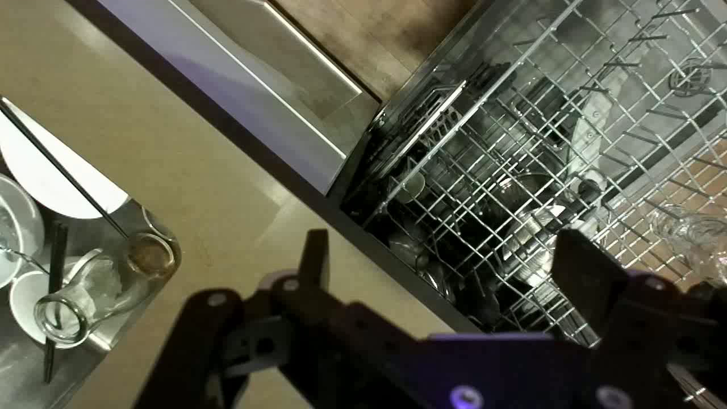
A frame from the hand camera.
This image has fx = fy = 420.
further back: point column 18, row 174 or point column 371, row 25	Point column 371, row 25.
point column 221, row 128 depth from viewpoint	32.2 cm.
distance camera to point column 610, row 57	57.0 cm.
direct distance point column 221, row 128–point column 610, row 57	52.9 cm.
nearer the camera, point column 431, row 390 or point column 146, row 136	Point column 431, row 390.
